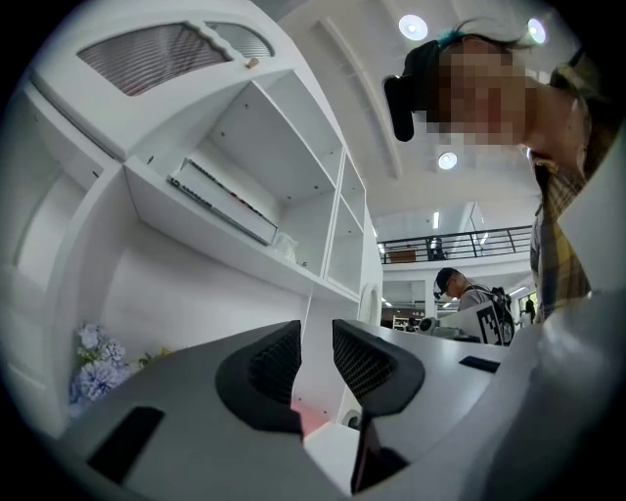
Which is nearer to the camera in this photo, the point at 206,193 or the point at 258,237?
the point at 206,193

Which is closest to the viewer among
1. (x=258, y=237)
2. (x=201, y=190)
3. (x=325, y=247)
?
(x=201, y=190)

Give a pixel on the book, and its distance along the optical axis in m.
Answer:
(222,203), 0.169 m

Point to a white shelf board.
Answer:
[204,230]

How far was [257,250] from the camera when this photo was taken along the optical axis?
0.738 feet

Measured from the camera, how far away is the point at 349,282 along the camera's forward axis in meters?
0.60

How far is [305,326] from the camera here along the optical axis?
640 mm

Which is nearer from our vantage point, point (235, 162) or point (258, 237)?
point (258, 237)

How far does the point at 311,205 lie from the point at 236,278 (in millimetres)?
342

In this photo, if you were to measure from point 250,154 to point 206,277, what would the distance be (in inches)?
15.01

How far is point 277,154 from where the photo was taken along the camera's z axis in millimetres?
378

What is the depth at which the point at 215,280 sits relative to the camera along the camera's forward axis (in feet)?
1.19

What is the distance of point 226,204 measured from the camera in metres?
0.17

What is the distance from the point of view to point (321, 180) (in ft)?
1.47

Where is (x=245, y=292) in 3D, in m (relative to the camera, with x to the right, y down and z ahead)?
(-0.219, 0.134, 0.432)

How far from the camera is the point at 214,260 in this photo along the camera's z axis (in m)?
0.36

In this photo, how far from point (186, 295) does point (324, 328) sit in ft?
1.73

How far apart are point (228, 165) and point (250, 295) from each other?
42.8cm

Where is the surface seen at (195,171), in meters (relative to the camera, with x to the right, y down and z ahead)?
(-0.146, -0.096, 0.139)
